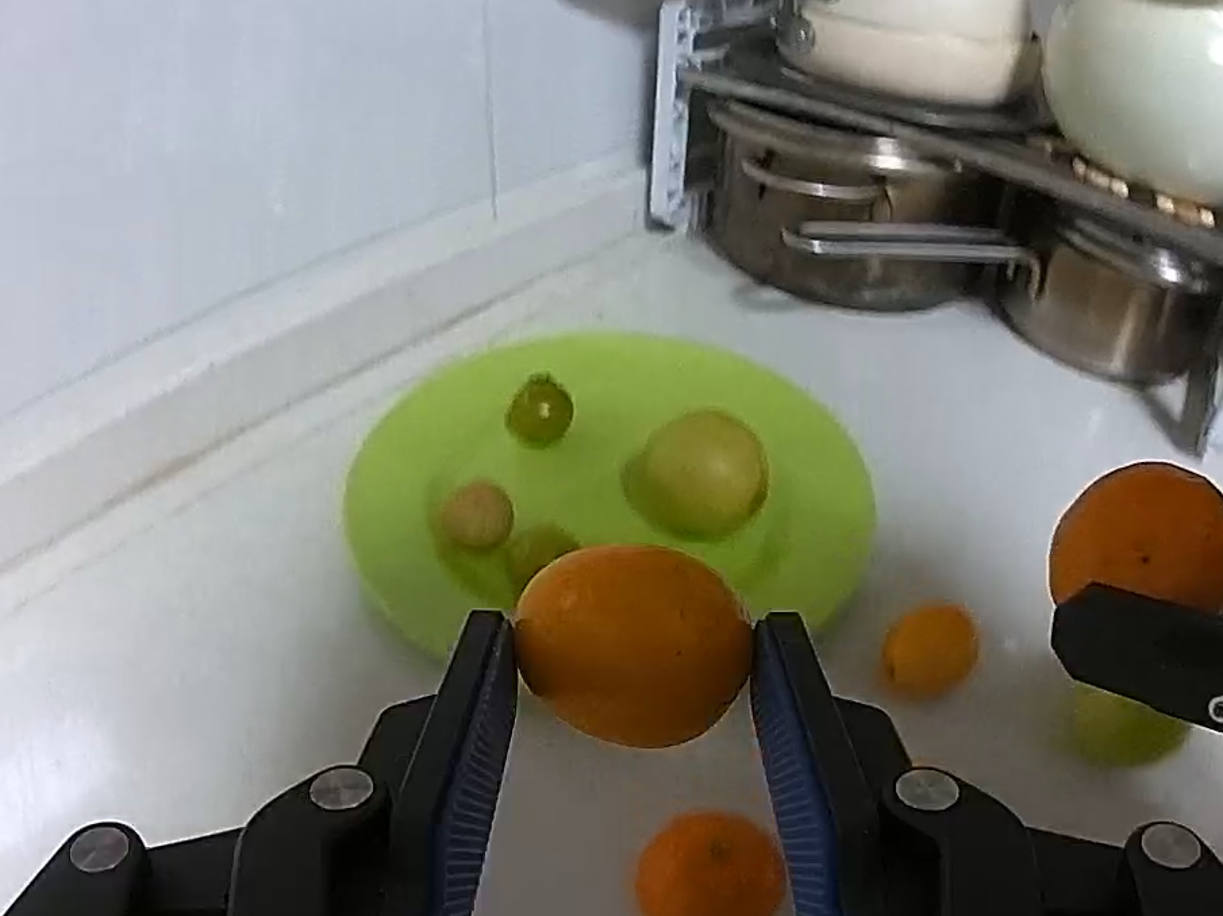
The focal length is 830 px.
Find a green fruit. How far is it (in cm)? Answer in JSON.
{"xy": [1126, 730], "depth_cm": 23.1}
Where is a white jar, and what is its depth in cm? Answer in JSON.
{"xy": [1170, 74], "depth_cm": 31.4}
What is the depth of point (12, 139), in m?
0.251
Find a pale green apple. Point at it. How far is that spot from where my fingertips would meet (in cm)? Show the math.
Where the fingertips would meet: pixel (631, 638), depth ≈ 13.1 cm
Pale green apple: pixel (700, 473), depth ≈ 31.7 cm
Forward = object depth − fingertip depth = 31.7 − 13.1 = 18.6 cm
Right of the fingertips ≈ 2.6 cm
Down from the fingertips ≈ -1.5 cm
Distance = √(forward² + right² + down²) = √(18.6² + 2.6² + (-1.5)²) = 18.8 cm
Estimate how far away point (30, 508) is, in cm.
30.5
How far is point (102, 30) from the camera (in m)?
0.261
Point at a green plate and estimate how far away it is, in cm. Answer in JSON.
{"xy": [806, 574], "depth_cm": 31.2}
